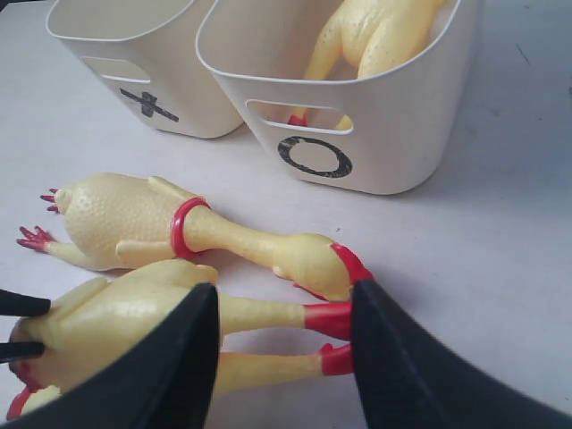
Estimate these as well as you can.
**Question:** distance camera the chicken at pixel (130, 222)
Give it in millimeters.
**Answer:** Depth: 362 millimetres.

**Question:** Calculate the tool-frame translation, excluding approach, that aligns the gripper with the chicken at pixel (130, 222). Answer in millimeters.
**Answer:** It's 123 millimetres to the left and 75 millimetres down.

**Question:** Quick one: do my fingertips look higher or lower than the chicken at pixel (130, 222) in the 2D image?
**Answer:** The fingertips are lower in the 2D image.

